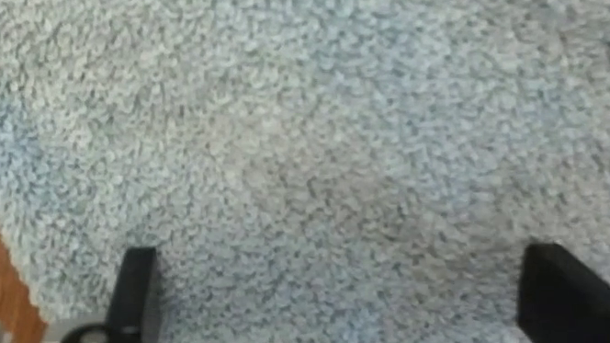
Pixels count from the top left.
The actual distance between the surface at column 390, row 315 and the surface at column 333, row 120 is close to 55 mm.
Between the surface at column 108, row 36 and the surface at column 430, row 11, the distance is 78 mm.
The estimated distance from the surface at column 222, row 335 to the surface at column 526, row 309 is 78 mm.
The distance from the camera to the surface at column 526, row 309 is 163 mm.
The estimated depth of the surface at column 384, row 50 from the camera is 169 mm.
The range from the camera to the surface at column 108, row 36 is 164 mm.
